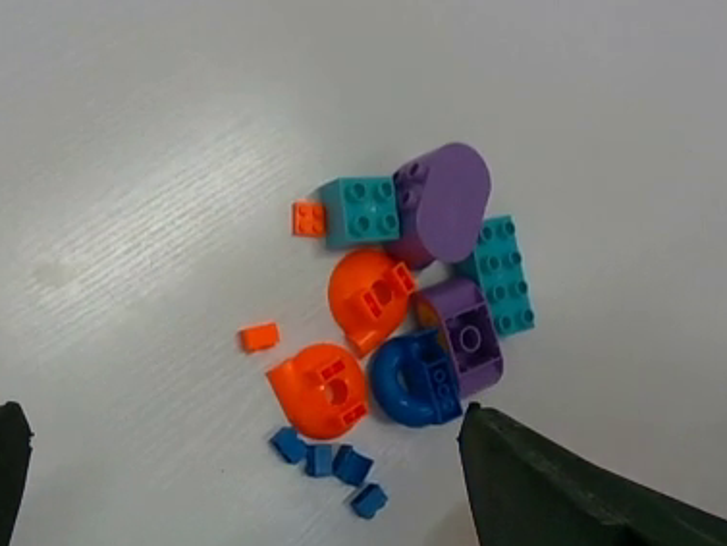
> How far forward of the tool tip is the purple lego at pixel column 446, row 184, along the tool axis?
215 mm
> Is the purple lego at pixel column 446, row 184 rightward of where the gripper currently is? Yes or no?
yes
